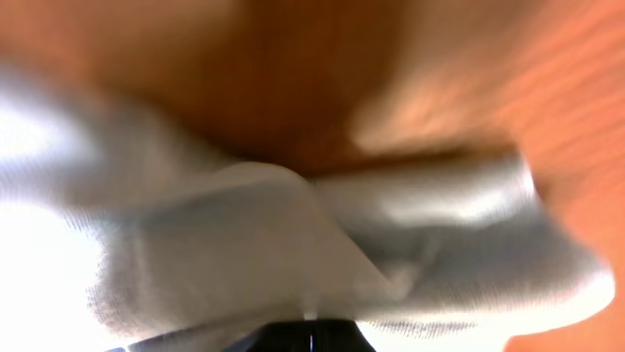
From where this photo was taken, how far away is the point at (329, 112)? In millimeters, please.

78

Report the depth value at the point at (215, 236). In millimeters, please.

91

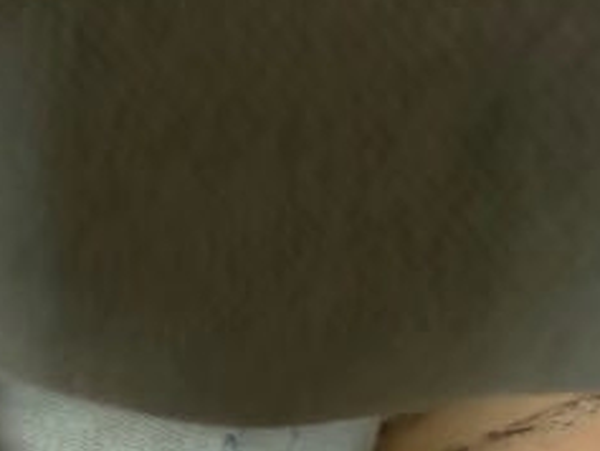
From where this photo was taken, how far away is the point at (236, 424)? In millimeters, please.

81

Report the depth value at the point at (8, 127). In millimeters, please.

67

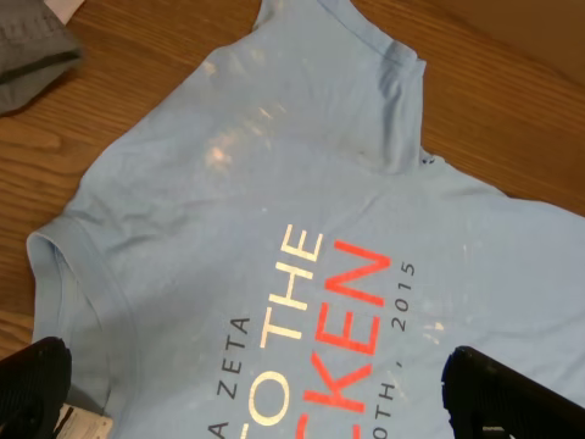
From where this photo was taken, how far away is the point at (316, 410)? In millimeters, please.

312

Report the depth value at the point at (188, 150). In millimeters, please.

298

